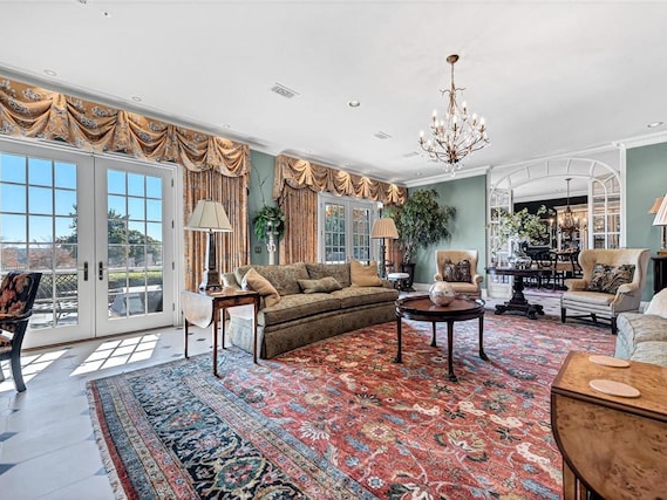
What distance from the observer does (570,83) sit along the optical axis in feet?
10.5

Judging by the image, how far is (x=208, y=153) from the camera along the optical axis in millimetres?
4423

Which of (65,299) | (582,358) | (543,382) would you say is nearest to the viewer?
(582,358)

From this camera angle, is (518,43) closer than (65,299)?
Yes

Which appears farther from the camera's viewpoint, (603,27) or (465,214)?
(465,214)

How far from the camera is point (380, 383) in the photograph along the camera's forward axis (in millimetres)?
2407

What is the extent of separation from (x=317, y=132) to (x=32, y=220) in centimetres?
349

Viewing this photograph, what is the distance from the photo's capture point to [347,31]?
8.11 ft

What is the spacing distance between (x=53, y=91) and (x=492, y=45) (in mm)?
4239

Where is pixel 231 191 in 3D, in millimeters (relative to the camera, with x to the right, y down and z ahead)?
(-1542, -889, 4812)

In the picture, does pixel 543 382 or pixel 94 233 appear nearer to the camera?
pixel 543 382

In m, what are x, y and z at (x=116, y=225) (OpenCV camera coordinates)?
(-2.61, -0.30, 3.87)

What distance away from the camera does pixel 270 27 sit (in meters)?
2.45

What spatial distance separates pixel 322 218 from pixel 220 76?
349 centimetres

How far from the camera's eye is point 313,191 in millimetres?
6084

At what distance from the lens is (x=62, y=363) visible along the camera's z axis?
2954 mm

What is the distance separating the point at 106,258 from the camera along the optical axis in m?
3.77

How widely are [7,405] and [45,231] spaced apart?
1.95 metres

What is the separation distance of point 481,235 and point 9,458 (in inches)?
280

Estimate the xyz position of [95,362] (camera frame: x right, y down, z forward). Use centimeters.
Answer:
(-221, 105, 298)

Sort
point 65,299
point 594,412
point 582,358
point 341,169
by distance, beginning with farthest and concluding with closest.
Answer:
1. point 341,169
2. point 65,299
3. point 582,358
4. point 594,412

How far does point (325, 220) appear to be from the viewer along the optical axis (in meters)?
6.44

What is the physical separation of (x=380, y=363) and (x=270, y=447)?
1.36 m
